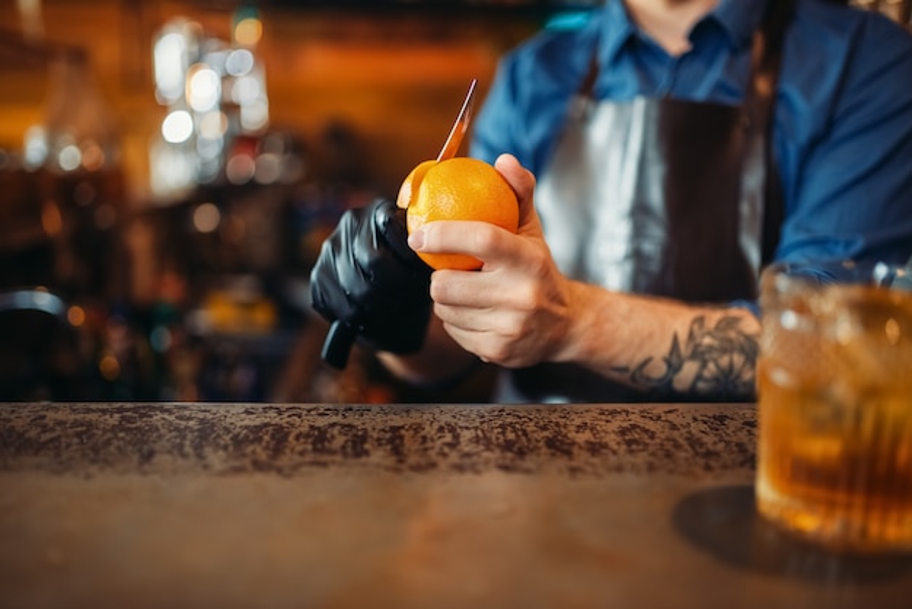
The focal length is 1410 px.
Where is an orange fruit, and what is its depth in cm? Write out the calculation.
Position in the image: (456, 201)
Endpoints: (396, 200), (517, 203)
Apparent size = sqrt((517 - 396)^2 + (203 - 200)^2) = 121 px
Actual size ≈ 7.8 cm
Distance = focal length * actual size / apparent size = 1410 * 7.8 / 121 = 90.9 cm
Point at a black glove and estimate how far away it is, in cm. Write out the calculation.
Position in the image: (370, 284)
Endpoints: (370, 204), (372, 347)
Apparent size = sqrt((372 - 370)^2 + (347 - 204)^2) = 143 px
Actual size ≈ 10.3 cm
Distance = focal length * actual size / apparent size = 1410 * 10.3 / 143 = 101.6 cm
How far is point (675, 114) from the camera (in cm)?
129.5
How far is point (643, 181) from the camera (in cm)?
130.7
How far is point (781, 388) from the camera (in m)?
0.72
